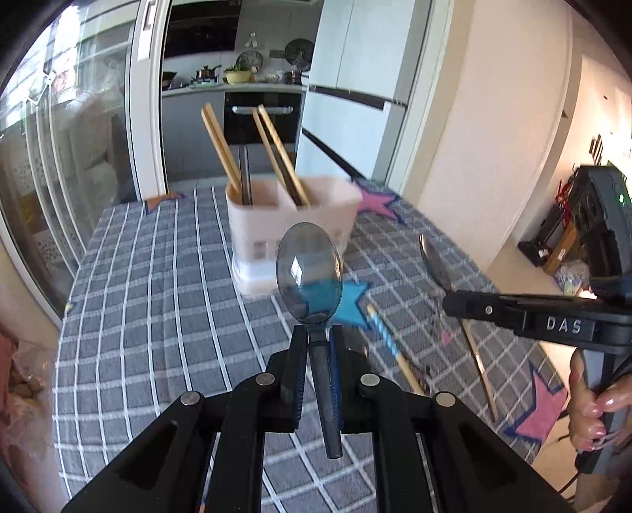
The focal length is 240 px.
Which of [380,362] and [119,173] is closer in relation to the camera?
[380,362]

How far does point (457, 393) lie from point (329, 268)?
248 mm

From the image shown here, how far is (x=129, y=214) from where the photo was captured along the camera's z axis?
1.320ft

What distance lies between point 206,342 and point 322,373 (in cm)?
18.4

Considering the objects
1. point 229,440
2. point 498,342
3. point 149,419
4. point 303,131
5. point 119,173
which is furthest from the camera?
point 303,131

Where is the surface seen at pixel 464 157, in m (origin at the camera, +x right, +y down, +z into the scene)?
(0.427, -0.331, 0.567)

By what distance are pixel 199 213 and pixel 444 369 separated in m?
0.49

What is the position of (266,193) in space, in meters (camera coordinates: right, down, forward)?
(-0.064, -0.095, 0.286)

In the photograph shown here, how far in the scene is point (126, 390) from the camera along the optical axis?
18.0 cm

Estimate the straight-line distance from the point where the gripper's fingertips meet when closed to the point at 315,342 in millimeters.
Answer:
6

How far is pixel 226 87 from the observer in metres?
1.30

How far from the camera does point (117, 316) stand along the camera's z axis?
0.795 feet

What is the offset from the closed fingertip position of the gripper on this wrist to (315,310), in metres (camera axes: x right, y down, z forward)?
(-0.002, -0.013, 0.001)

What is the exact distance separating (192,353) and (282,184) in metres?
0.23

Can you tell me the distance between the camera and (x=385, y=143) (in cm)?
65.0

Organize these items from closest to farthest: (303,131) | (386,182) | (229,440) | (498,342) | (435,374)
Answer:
(229,440) → (435,374) → (498,342) → (386,182) → (303,131)

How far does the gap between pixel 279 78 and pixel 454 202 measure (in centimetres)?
185.6

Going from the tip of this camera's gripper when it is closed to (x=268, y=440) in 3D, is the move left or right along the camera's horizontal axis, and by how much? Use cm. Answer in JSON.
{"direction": "left", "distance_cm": 4.7}

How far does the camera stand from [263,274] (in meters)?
0.29

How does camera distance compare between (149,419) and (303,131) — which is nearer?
(149,419)

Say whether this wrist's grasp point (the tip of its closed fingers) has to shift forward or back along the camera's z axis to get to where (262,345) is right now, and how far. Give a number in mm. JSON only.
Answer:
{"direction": "forward", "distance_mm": 131}

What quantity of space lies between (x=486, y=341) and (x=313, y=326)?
0.33m

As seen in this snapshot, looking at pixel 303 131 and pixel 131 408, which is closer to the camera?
pixel 131 408

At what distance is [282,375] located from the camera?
0.08 meters

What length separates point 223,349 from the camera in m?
0.25

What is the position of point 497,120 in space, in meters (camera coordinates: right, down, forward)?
(0.538, -0.452, 0.481)

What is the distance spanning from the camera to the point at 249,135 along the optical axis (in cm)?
164.8
